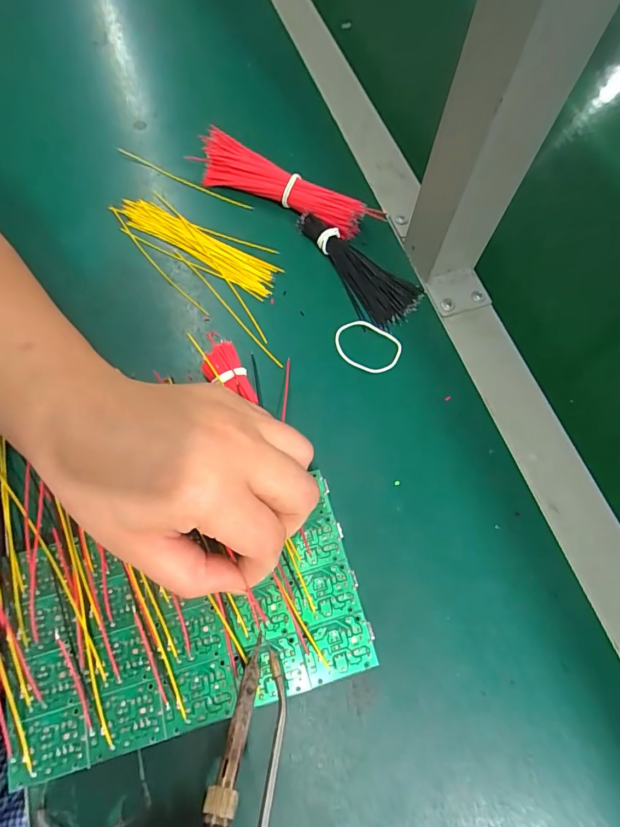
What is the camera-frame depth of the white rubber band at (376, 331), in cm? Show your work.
Edges: (336, 332), (397, 363)
Physical span across the line of sight ≈ 4.6 cm
Span in the image = √((397 - 336)² + (363 - 332)²) = 68 px
Focal length ≈ 420 px
Depth = focal length × physical span / span in the image = 420 × 4.6 / 68 = 28.4 cm
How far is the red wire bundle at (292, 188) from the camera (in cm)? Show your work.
Edges: (208, 130), (384, 218)
Physical span across the line of sight ≈ 15.0 cm
Span in the image = √((384 - 208)² + (218 - 130)²) = 197 px
Depth = focal length × physical span / span in the image = 420 × 15.0 / 197 = 32.0 cm
